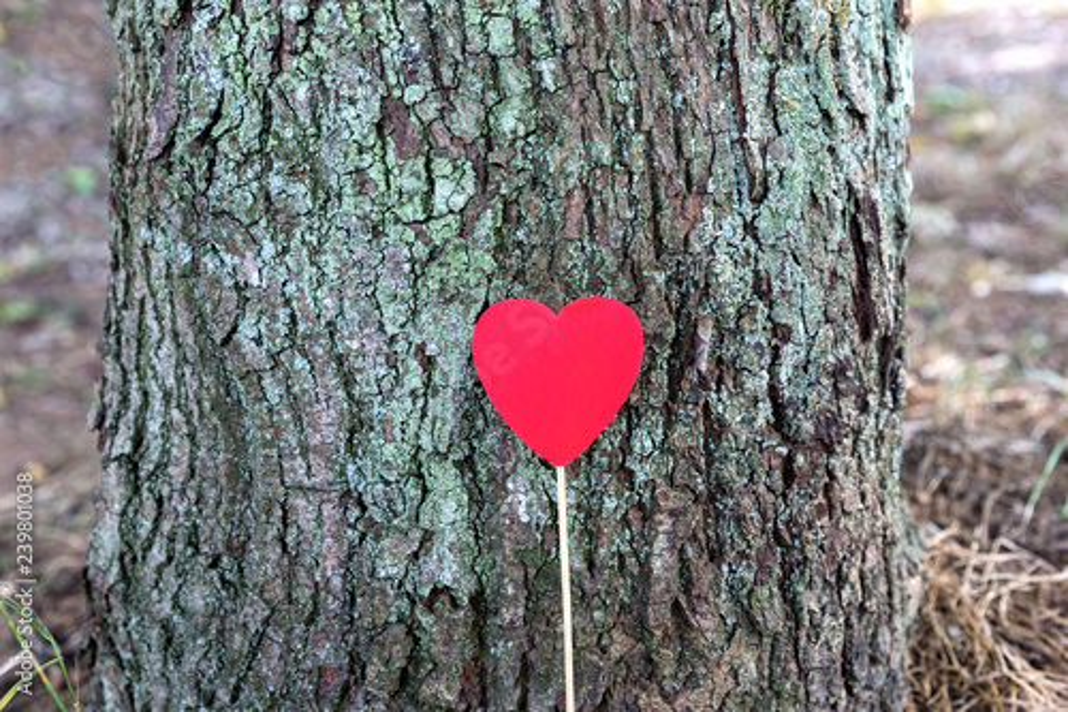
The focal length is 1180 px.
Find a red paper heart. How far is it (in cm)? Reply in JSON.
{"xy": [558, 368], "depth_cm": 57.7}
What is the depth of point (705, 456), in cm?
60.1
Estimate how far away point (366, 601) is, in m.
0.607
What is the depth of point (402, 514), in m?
0.594
